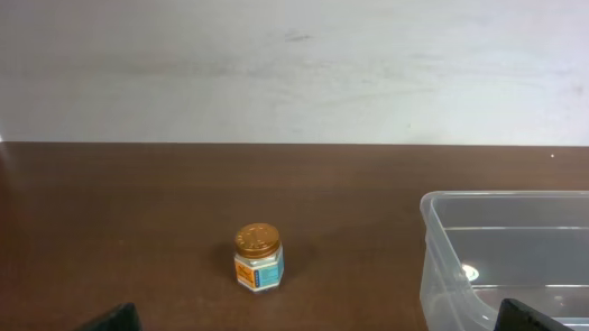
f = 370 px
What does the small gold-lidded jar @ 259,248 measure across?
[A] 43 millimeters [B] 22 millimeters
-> [A]
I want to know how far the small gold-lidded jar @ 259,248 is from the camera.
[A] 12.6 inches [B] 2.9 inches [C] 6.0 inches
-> [A]
